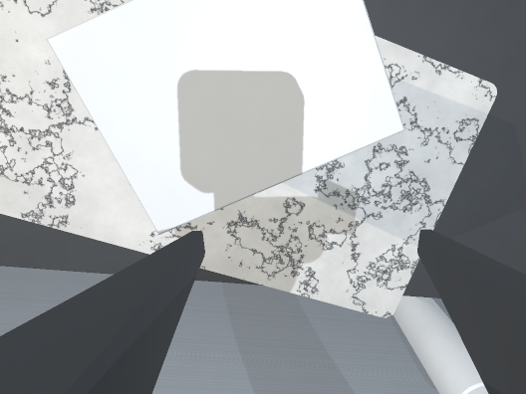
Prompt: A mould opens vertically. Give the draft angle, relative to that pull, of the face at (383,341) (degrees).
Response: 0°

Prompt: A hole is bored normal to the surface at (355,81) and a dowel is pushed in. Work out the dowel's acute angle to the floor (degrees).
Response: 90°

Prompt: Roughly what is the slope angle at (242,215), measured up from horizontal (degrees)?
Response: 0°

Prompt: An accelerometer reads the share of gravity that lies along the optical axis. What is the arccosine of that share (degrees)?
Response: 16°

